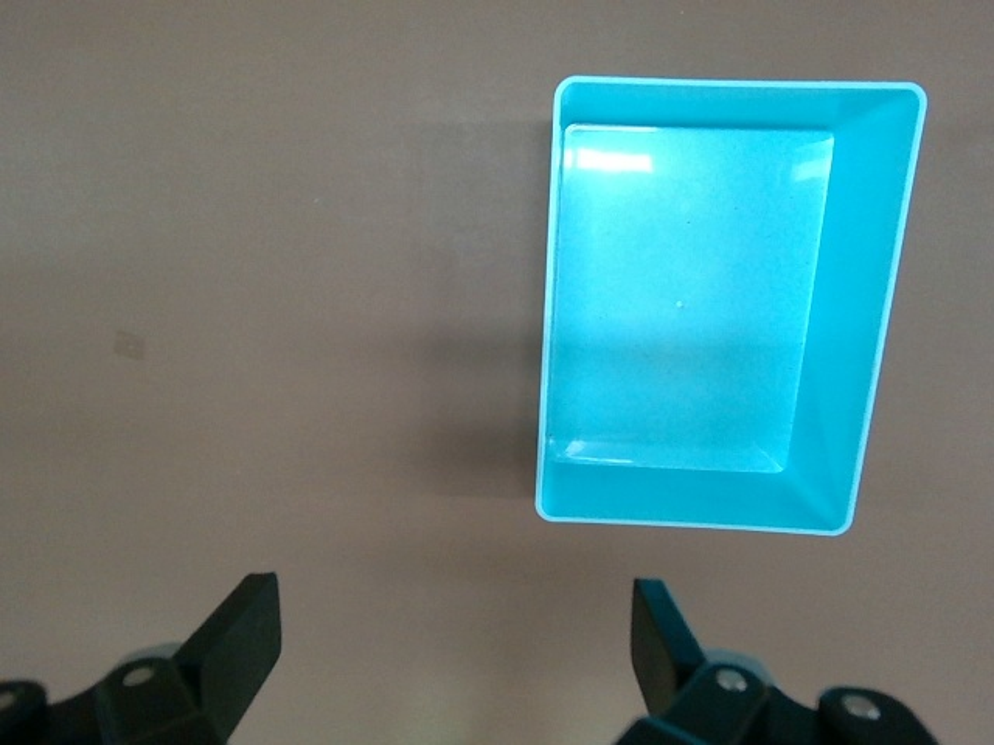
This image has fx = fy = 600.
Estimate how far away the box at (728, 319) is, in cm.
42.4
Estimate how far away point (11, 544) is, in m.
0.62
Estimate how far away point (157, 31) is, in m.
0.50
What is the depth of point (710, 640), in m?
0.59
